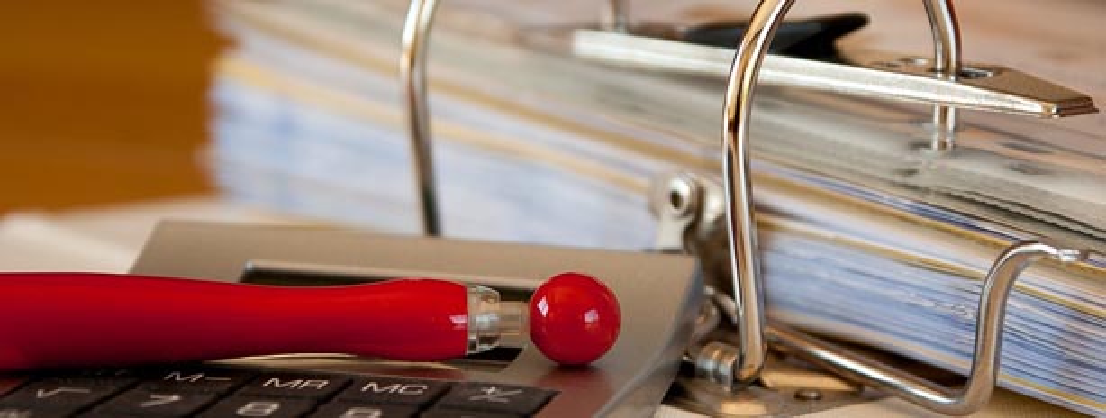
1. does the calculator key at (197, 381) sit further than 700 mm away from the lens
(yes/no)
No
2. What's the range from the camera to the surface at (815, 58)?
About 336 mm
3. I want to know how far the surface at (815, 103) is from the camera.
About 347 mm
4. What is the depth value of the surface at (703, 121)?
About 359 mm
